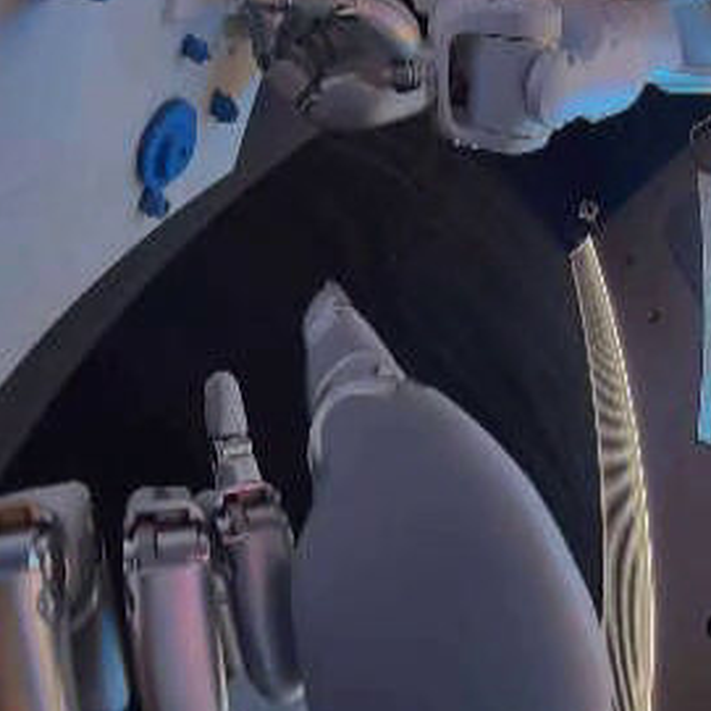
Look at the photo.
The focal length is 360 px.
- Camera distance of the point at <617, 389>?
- Looks like 66.8 in.
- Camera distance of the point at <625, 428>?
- Looks like 59.4 in.
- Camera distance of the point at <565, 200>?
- Looks like 114.0 in.
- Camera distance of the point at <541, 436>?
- Looks like 49.8 in.
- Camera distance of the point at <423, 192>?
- Looks like 64.7 in.
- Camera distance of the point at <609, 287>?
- Looks like 89.5 in.
